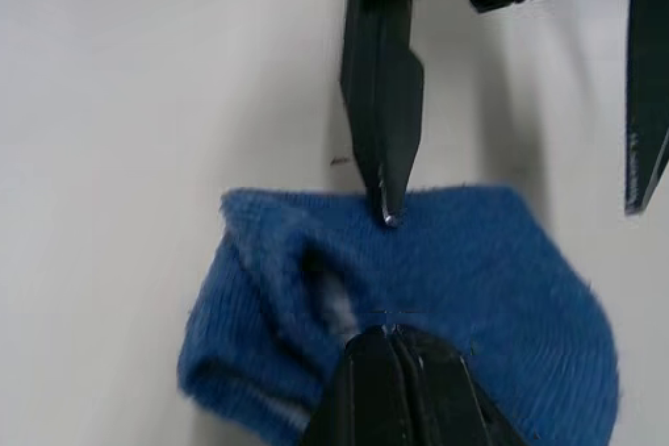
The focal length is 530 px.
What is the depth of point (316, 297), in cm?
10.5
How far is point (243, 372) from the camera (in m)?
0.10
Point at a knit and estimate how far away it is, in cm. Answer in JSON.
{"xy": [308, 272], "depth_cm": 10.5}
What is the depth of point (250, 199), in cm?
11.6
